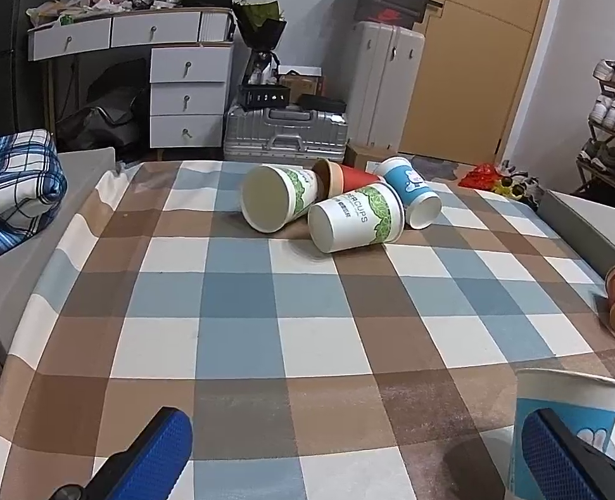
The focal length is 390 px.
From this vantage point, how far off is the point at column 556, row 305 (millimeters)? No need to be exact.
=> Estimated at 383 mm.
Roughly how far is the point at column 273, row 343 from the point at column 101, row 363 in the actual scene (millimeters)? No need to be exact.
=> About 131 mm.
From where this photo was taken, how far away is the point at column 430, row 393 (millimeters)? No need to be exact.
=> 259 mm or so.
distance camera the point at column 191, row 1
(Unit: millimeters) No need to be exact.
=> It's 1375 mm away.
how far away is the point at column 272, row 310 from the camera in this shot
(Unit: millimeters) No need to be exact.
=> Depth: 319 mm.
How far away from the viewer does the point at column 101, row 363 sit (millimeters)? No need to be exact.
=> 245 mm from the camera.
